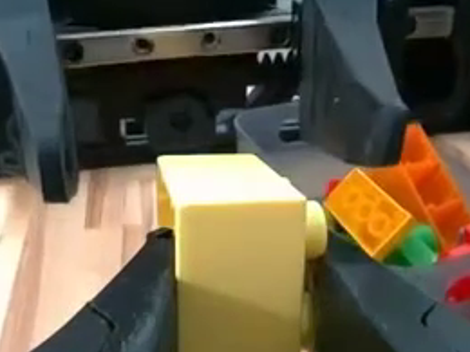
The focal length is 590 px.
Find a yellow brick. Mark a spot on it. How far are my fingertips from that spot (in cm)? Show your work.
Where the fingertips would meet: at (244, 253), depth: about 11.0 cm
Yellow brick: at (234, 206), depth: about 8.7 cm
Ahead = object depth - fingertip depth = 8.7 - 11.0 = -2.3 cm
Right of the fingertips: about -0.4 cm
Down from the fingertips: about -1.1 cm
Straight-line distance = sqrt(ahead^2 + right^2 + down^2) = sqrt((-2.3)^2 + (-0.4)^2 + (-1.1)^2) = 2.6 cm
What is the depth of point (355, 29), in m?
0.128
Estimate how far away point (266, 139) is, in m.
0.427
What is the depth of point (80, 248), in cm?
41.7
